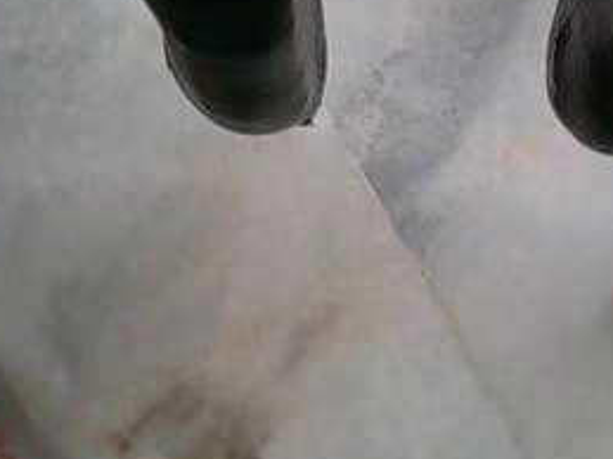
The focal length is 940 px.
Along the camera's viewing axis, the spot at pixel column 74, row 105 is 25.6 inches out.
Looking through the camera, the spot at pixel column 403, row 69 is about 23.3 inches away.
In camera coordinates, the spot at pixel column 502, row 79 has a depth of 22.7 inches.
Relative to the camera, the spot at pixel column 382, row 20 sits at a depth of 23.2 inches.
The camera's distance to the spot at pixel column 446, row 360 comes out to 24.2 inches.
